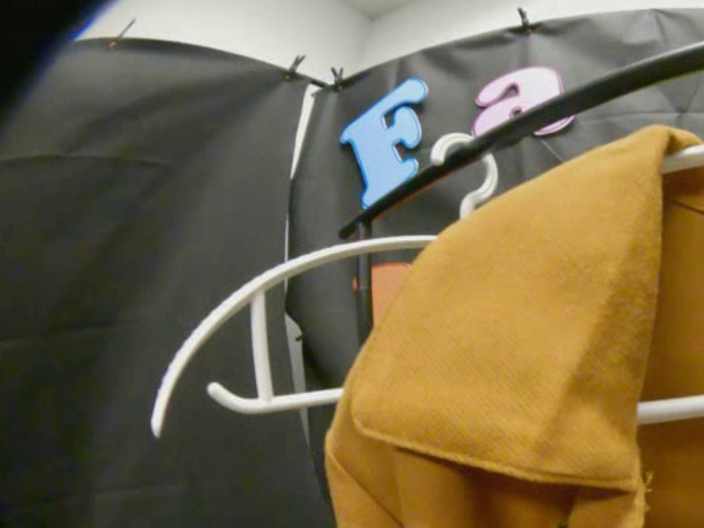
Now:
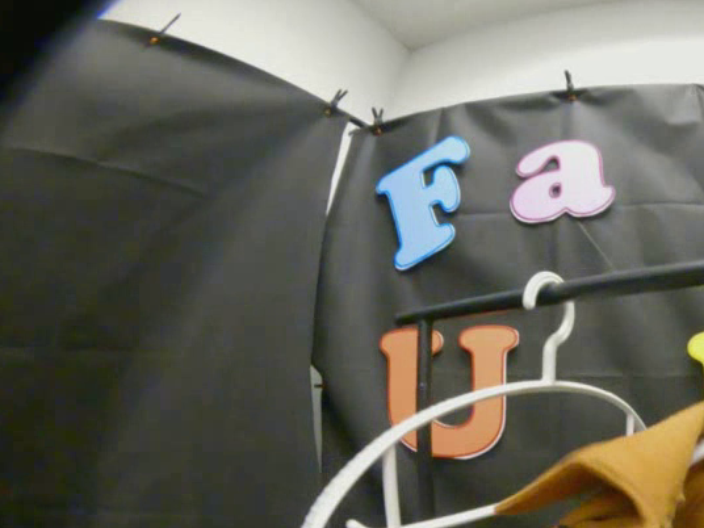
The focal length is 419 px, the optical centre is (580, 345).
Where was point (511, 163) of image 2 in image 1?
[471, 95]
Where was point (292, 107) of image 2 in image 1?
[251, 76]
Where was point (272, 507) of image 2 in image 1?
[260, 470]
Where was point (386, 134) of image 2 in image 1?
[347, 89]
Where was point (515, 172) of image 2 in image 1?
[475, 103]
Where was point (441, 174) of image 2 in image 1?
[402, 114]
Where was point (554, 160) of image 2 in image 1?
[513, 87]
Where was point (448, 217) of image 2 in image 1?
[411, 152]
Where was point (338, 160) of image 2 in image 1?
[301, 120]
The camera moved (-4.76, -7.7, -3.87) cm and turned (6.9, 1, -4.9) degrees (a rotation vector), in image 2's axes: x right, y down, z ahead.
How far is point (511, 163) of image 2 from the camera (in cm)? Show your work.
Match in image 1: (471, 95)
Lens distortion: too large to triangulate
Depth by eye ~ 80.0 cm
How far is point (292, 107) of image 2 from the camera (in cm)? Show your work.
Match in image 1: (251, 76)
Lens distortion: too large to triangulate
Depth by eye ~ 65.6 cm
